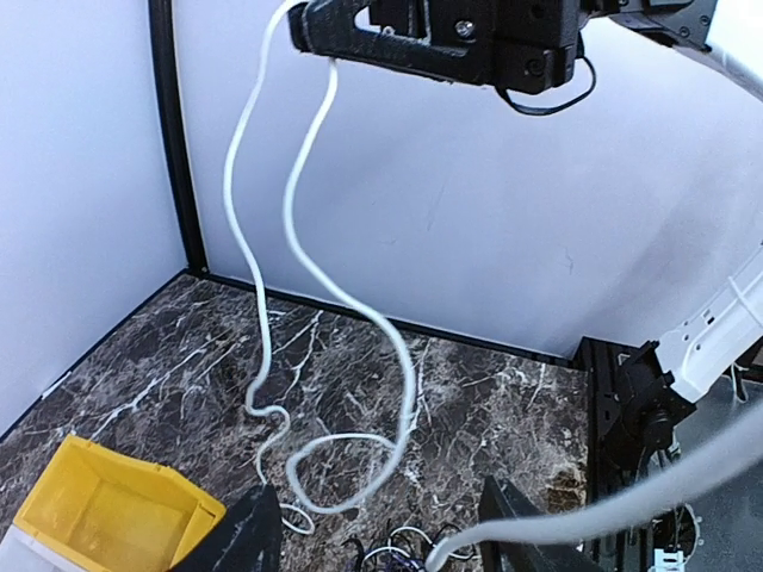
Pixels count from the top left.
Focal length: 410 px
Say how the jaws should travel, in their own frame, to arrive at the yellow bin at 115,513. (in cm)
27.8 left, 26.8 down and 14.1 forward

